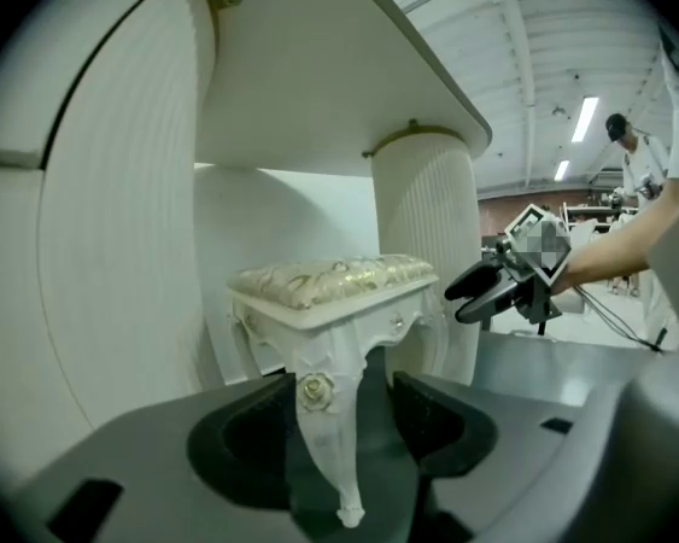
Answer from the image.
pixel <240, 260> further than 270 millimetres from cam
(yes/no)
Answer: yes
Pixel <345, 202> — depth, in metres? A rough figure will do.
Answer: The depth is 0.72 metres.
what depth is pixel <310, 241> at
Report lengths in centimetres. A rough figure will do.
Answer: The depth is 62 centimetres.
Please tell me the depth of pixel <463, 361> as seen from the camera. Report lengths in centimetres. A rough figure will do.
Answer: 35 centimetres, roughly.
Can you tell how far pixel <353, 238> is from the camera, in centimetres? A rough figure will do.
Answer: The depth is 75 centimetres.
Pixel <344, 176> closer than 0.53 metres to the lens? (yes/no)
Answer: no
